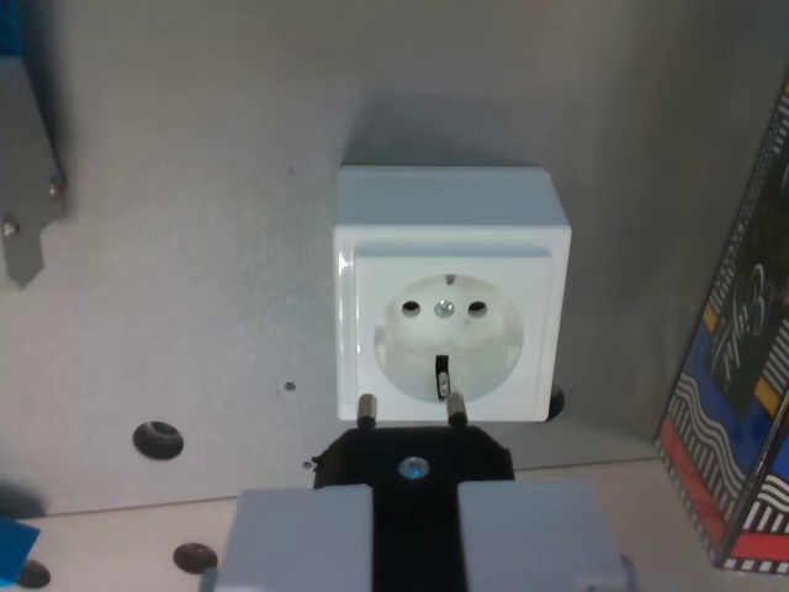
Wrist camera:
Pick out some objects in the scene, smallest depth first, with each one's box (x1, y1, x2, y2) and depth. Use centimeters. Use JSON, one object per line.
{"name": "white power socket", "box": [334, 166, 571, 421], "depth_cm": 18.8}
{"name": "grey metal bracket", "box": [0, 57, 65, 287], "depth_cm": 20.8}
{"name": "colorful patterned box", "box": [657, 83, 789, 574], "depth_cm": 22.6}
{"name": "blue plastic part", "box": [0, 518, 39, 587], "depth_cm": 27.8}

